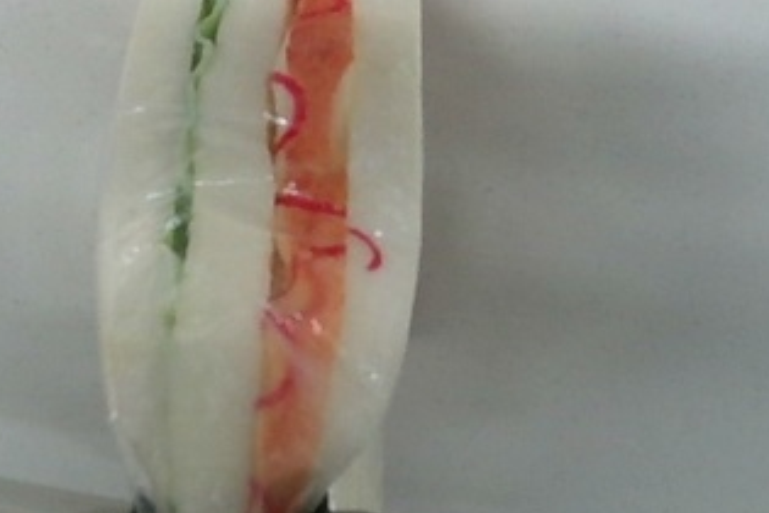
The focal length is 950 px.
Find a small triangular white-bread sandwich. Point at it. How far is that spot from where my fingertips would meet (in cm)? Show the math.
Where the fingertips would meet: at (248, 470), depth ≈ 16.3 cm
Small triangular white-bread sandwich: at (259, 203), depth ≈ 14.0 cm
Ahead = object depth − fingertip depth = 14.0 − 16.3 = -2.3 cm
Right of the fingertips ≈ 0.3 cm
Down from the fingertips ≈ -4.7 cm
Total distance = √(ahead² + right² + down²) = √((-2.3)² + 0.3² + (-4.7)²) = 5.2 cm
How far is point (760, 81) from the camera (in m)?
0.215
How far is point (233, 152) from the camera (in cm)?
14.5
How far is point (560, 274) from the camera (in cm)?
23.3
